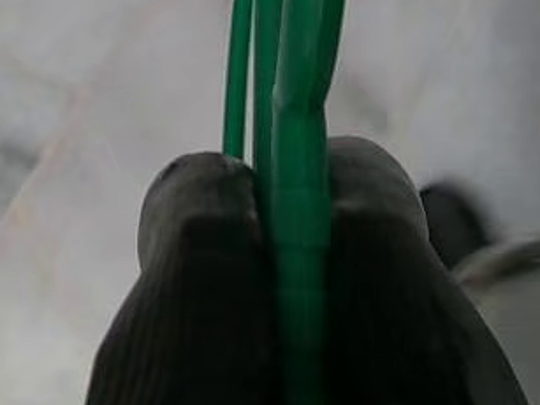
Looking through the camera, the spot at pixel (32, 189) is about 0.67 m away.
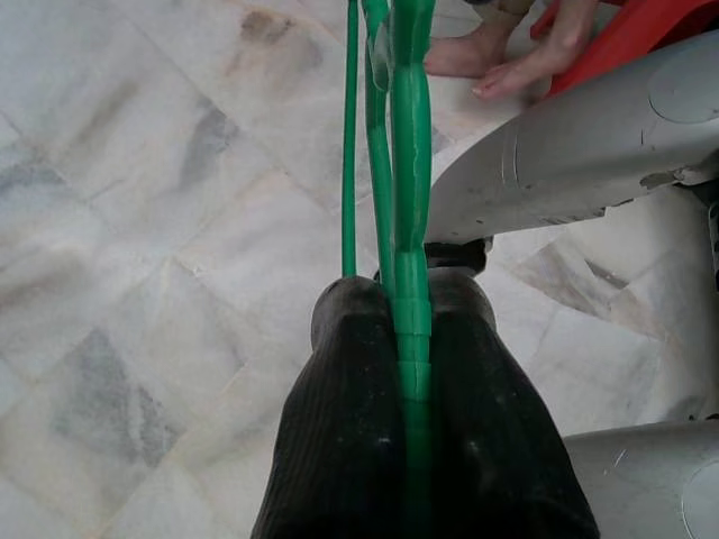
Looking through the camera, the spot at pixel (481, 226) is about 0.41 m away.
